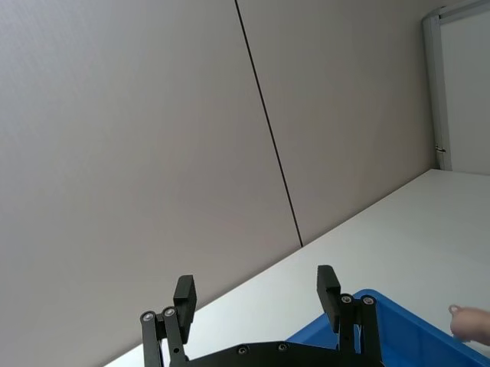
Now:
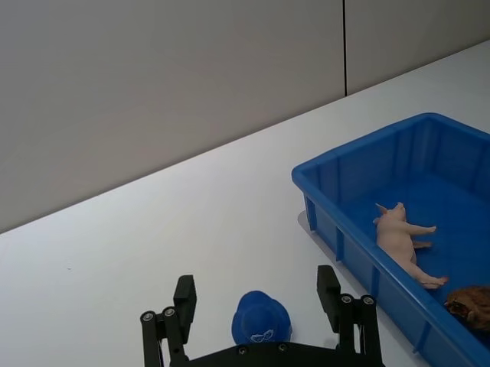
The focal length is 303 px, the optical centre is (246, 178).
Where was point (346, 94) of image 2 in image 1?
[302, 244]
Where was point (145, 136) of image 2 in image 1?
[107, 321]
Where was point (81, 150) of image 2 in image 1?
[37, 349]
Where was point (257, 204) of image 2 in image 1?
out of view
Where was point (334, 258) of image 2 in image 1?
out of view
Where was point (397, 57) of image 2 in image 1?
[341, 204]
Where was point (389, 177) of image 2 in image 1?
hidden
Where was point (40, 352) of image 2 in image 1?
out of view
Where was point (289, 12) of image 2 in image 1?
[237, 190]
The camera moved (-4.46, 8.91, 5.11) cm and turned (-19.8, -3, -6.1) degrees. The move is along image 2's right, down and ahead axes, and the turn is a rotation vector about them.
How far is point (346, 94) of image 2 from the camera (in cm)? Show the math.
In image 1: (302, 244)
Lens distortion: small
With the camera's turn undone = (302, 244) rotated by (19.8, 3, 6.1) degrees = (316, 145)
Parallax in y = 145 - 94 = 51 px
Pixels from centre = 145 - 178 = -33 px
Depth = (focal length * move down - pixels from centre * move ahead) / parallax = (303 * 8.91 - (-33) * 5.11) / 51 = (2699.73 - (-168.63)) / 51 = 2868.36 / 51 = 56.2 cm
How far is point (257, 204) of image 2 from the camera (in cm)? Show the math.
In image 1: out of view, so can't triangulate
Depth by eye ~ 37.0 cm
